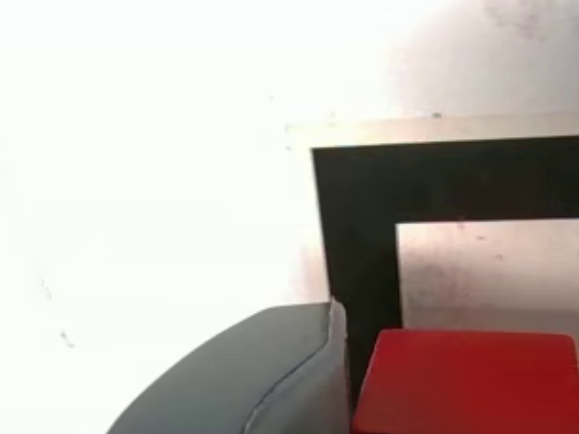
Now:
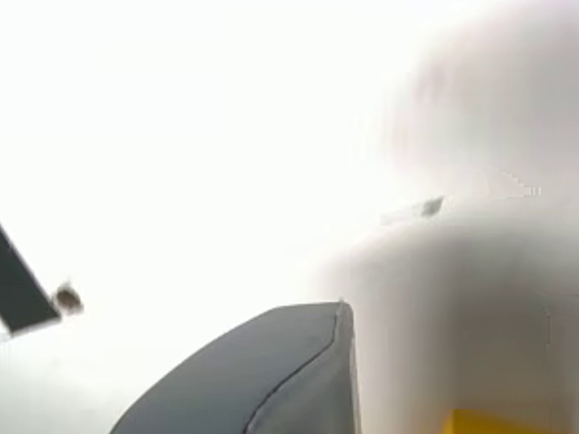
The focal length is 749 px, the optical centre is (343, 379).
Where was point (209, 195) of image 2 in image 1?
out of view
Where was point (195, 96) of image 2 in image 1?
[14, 382]
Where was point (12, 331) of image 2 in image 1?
out of view
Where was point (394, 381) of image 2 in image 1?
out of view
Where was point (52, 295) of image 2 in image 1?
out of view
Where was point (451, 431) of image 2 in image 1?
out of view
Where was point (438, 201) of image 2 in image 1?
out of view
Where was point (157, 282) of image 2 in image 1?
out of view
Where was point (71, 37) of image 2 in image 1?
out of view
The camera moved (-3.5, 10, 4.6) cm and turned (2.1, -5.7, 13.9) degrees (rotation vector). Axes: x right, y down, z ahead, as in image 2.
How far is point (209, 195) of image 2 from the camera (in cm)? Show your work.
Same point in image 1: out of view, so can't triangulate
Estimated depth ≈ 19.9 cm
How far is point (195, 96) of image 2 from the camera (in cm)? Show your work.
Same point in image 1: (14, 382)
Lens distortion: small
Corrected for the turn = (14, 382) rotated by (-2.1, 5.7, -13.9) degrees = (111, 476)
Disparity in y = 476 − 96 = 380 px
Pixels from centre = 476 − 379 = 97 px
Depth = (focal length × move down − pixels from centre × move ahead) ÷ disparity = (749 × 10 − 97 × 4.6) ÷ 380 = (7490 − 446.2) ÷ 380 = 7043.8 ÷ 380 = 18.5 cm
